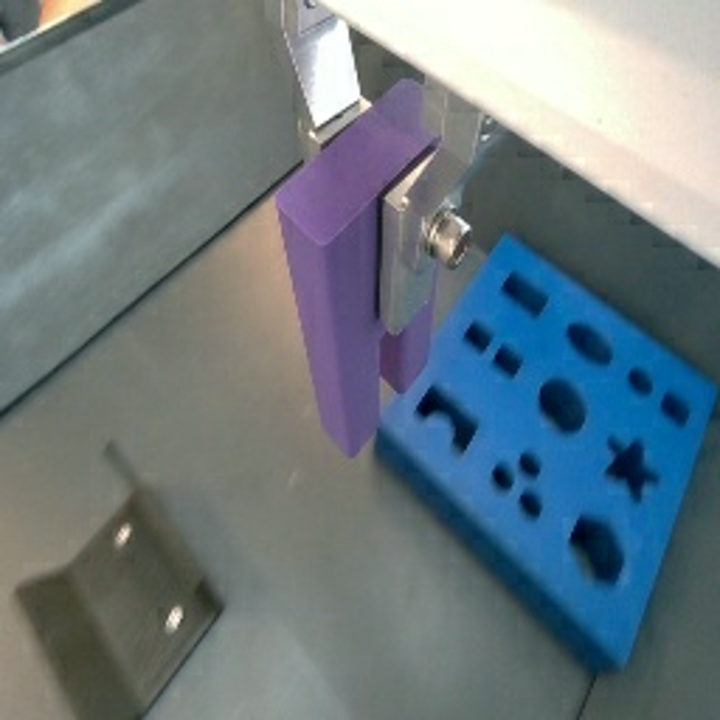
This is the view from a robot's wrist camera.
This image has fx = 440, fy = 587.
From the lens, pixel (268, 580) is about 38.1 cm away.
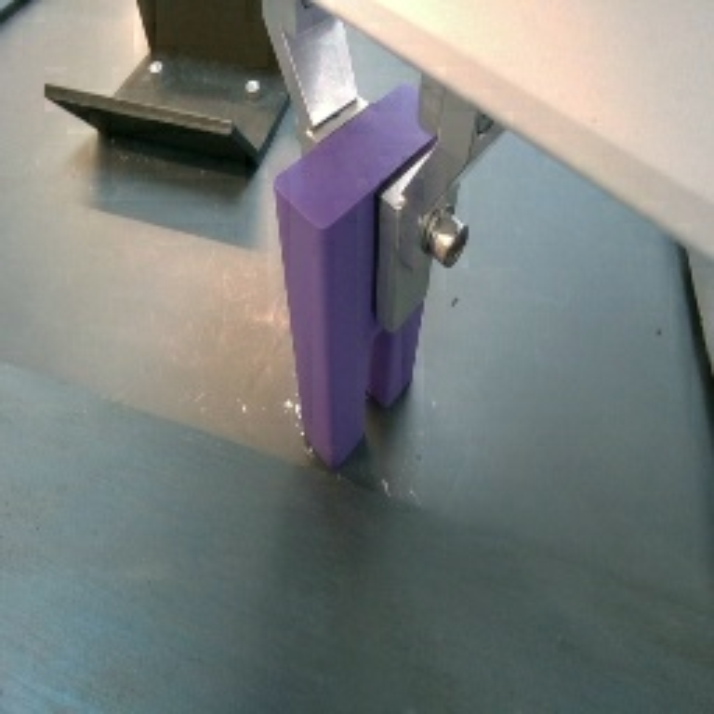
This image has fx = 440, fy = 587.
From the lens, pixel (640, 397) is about 20.0 cm away.
